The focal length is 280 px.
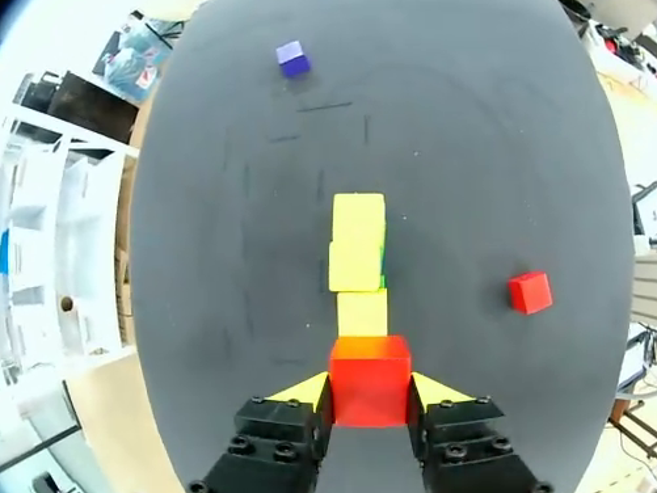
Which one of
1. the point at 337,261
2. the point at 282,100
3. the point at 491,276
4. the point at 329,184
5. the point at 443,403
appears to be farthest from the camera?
the point at 282,100

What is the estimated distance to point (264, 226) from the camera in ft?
0.919

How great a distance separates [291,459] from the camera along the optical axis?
0.189ft

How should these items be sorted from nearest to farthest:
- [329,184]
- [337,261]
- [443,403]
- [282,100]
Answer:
[443,403], [337,261], [329,184], [282,100]

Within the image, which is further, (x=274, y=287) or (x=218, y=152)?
(x=218, y=152)

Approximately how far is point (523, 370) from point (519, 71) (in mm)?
349

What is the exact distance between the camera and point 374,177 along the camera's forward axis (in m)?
0.257

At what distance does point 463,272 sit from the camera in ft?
0.760

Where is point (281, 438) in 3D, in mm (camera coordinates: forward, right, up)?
(68, -17, -57)

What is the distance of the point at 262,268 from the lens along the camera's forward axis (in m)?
0.278

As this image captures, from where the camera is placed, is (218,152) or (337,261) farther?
(218,152)

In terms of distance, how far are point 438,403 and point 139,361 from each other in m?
0.426

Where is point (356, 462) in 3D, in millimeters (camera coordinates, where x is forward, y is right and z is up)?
(243, 22, -243)

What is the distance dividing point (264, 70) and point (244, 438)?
37.2 cm

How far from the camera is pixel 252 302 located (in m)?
0.279

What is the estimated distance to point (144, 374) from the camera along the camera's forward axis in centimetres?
31.9

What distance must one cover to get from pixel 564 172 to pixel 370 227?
23.9 cm

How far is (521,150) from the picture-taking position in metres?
0.223

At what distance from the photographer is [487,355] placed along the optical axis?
0.220 meters

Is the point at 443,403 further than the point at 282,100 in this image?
No

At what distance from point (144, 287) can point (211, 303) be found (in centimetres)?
12.8

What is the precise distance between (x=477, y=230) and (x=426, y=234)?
5.0 cm

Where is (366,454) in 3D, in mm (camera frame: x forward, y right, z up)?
(241, 34, -229)
